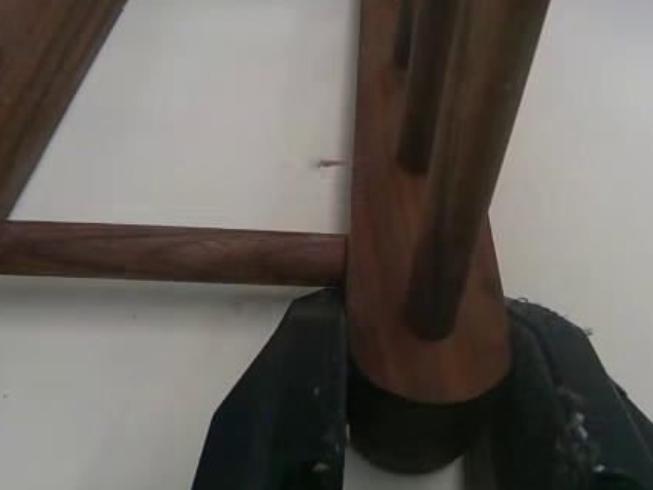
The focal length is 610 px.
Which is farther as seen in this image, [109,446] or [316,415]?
[109,446]

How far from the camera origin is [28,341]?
0.108 m

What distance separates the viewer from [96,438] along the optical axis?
0.310ft

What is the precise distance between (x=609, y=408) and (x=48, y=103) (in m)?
0.130

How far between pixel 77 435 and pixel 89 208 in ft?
0.179

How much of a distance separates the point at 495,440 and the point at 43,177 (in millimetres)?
106

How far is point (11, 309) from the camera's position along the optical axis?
0.108 m

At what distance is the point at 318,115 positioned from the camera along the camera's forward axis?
0.486ft

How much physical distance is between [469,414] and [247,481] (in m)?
0.031

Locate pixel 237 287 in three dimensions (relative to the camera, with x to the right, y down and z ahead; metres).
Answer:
(-0.016, 0.008, 0.107)

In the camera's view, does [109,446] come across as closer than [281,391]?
No

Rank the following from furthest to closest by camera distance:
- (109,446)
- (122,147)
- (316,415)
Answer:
(122,147)
(109,446)
(316,415)

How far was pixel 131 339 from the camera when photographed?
0.107 metres

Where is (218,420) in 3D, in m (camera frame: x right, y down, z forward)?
(-0.012, 0.019, 0.066)

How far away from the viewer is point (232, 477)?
0.198ft

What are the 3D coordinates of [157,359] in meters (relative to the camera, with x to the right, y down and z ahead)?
(-0.029, 0.020, 0.104)

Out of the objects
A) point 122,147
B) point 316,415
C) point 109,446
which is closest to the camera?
point 316,415

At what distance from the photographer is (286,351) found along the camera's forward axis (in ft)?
0.245

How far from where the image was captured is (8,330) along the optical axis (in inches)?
4.35

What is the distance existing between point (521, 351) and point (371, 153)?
0.146ft

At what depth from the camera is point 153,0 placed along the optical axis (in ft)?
0.615

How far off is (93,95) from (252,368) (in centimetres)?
11.2
